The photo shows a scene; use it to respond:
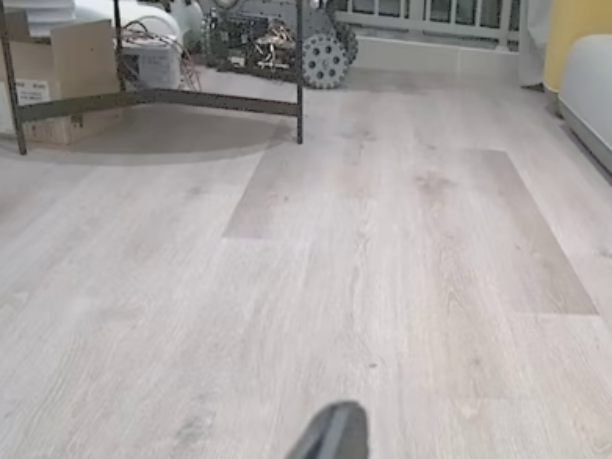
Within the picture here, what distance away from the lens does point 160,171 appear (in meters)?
2.084

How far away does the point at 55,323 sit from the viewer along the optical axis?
4.327 ft

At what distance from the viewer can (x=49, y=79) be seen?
2.202 m

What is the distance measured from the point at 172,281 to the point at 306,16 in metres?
2.000

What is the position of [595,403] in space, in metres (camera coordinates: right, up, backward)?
(0.411, -0.250, -1.042)

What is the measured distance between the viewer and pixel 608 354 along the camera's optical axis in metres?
1.178

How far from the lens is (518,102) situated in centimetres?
312.9

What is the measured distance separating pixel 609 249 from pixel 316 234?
2.104ft

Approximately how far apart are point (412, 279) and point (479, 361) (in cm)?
32.8

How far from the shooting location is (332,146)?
2.391 metres

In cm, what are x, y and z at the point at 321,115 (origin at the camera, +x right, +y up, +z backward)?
(6.2, 38.4, -274.4)

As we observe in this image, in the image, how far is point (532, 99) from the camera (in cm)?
321.2

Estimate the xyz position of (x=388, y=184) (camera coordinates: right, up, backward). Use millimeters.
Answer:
(213, 120, -2042)

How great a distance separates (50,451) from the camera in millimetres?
1002

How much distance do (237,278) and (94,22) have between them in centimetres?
112.9

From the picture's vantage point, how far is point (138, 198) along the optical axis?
74.54 inches

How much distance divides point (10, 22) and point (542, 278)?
4.663ft
